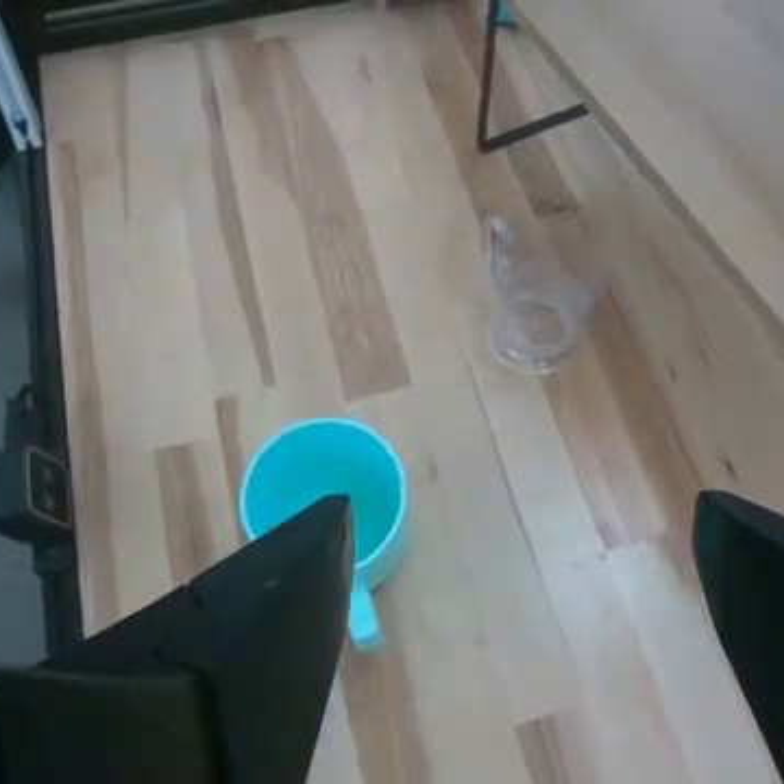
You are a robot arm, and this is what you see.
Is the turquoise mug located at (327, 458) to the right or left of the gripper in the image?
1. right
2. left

2

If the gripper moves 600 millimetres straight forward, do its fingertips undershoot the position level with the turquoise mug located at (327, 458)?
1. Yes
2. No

2

